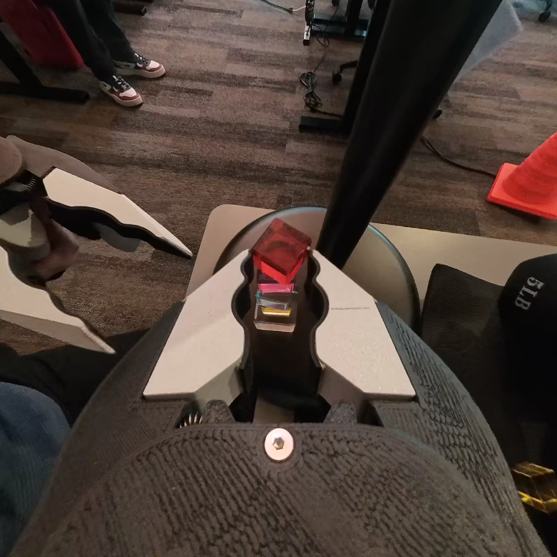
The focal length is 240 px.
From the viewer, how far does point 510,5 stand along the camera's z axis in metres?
0.822

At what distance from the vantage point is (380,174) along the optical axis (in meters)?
0.109

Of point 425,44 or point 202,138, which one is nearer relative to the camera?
point 425,44

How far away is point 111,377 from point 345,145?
5.183 ft

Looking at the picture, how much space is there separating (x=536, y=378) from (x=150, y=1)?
10.180 ft

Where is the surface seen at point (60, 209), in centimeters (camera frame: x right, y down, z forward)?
(-14.2, -4.5, 16.0)

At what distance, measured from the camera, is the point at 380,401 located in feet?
0.204

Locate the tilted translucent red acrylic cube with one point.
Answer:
(282, 251)

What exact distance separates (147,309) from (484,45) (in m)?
1.697

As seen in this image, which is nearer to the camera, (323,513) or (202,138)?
(323,513)

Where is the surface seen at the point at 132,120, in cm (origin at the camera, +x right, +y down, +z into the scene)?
(-83.7, -91.3, 139.7)

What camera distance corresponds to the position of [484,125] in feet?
4.847

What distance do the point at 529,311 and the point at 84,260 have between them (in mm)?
1362

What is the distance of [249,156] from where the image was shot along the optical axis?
1.316 metres

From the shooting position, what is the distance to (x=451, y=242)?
333mm

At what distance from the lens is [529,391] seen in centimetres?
25.1

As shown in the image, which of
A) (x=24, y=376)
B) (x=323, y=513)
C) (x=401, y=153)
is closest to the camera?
(x=323, y=513)

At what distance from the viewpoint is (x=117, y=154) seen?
129.6cm
